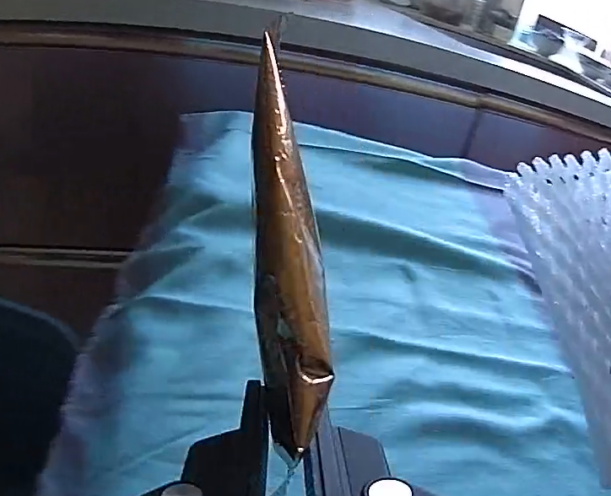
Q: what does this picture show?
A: a black gripper is holding a shiny gold-brown wrapped packet over a rumpled blue-green cloth.
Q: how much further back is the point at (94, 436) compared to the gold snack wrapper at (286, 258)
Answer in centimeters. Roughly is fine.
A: 9 cm
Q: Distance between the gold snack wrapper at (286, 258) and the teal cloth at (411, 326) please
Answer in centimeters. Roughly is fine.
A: 20 cm
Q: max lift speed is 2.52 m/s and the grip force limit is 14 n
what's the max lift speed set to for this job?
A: 2.52 m/s
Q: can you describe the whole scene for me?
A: a shiny brownish-gold packet sits upright between the black jaws of a gripper at the bottom of the view. below it is a wrinkled teal cloth on a dark surface, with a bumpy, see-through plastic thing off to the right. along the top there's a pale ledge or counter with some blurry clutter in the corner.
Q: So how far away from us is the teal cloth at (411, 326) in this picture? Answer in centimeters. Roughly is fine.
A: 28 cm
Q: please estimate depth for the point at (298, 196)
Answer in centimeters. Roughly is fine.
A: 9 cm
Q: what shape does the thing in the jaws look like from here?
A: long and narrow, pointed at the top
